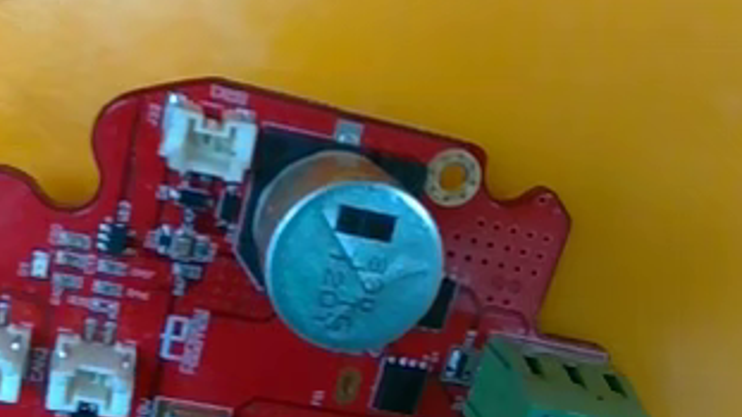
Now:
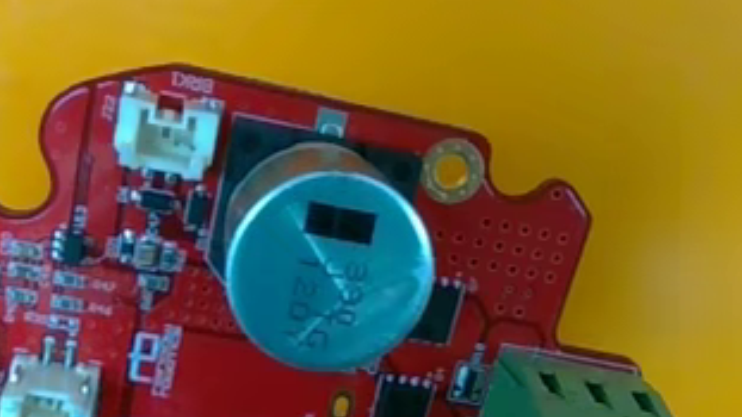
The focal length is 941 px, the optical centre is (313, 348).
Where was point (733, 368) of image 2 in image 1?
out of view
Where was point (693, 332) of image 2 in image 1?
out of view
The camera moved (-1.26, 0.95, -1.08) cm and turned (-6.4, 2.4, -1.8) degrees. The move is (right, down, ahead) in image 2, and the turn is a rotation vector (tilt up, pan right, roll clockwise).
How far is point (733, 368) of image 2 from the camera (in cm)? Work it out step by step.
In image 1: out of view, so can't triangulate
Estimated depth ≈ 13.8 cm
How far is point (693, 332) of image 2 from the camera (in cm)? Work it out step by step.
In image 1: out of view, so can't triangulate
Estimated depth ≈ 13.5 cm
